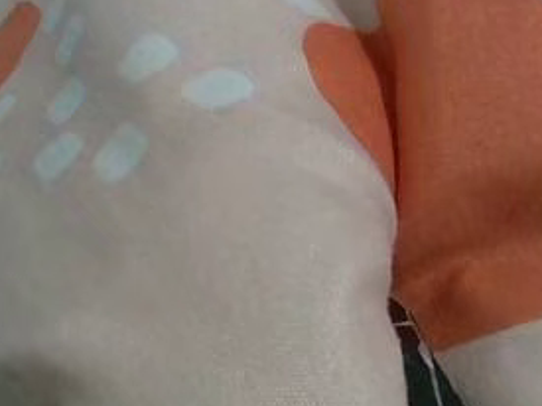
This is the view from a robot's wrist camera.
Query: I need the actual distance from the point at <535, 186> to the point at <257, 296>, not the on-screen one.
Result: That's roughly 0.043 metres.
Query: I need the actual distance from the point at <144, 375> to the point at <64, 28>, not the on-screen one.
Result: That's roughly 0.075 metres.
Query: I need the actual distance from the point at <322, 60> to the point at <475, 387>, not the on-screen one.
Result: That's roughly 0.049 metres.
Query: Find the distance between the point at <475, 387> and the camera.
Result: It's 0.092 metres away.
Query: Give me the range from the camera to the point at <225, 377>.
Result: 0.073 metres, roughly.
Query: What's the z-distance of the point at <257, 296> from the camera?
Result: 0.079 metres or so.
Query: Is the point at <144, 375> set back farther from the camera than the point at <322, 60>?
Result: No
